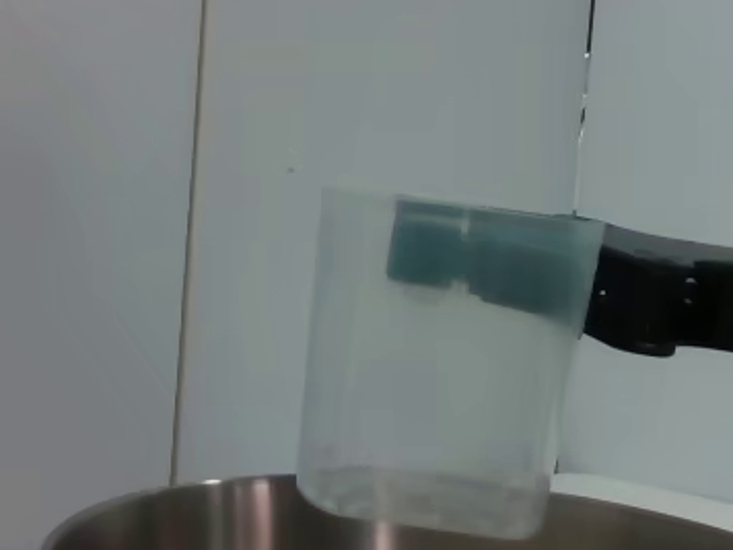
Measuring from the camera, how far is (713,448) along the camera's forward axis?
889 millimetres

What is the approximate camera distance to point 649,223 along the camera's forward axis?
0.924 metres

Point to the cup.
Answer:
(439, 365)

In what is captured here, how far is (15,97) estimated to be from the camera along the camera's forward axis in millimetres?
567

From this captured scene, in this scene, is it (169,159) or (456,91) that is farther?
(456,91)

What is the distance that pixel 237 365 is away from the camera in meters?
0.696

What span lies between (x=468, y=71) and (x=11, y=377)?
393 millimetres

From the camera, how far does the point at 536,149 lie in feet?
2.990

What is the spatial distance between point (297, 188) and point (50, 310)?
18.1cm

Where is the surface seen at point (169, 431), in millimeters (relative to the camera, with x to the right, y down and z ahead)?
(-104, 83, 661)

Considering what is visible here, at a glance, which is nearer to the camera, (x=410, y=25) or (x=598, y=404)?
(x=410, y=25)

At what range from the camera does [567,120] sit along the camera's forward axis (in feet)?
3.085

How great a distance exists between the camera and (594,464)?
0.949 meters

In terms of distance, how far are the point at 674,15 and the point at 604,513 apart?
22.93 inches

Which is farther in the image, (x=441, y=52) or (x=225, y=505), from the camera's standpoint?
(x=441, y=52)

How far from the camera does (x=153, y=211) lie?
0.638 m

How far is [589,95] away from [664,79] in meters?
0.059

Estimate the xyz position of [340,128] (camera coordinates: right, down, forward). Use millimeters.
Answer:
(-15, -87, 745)
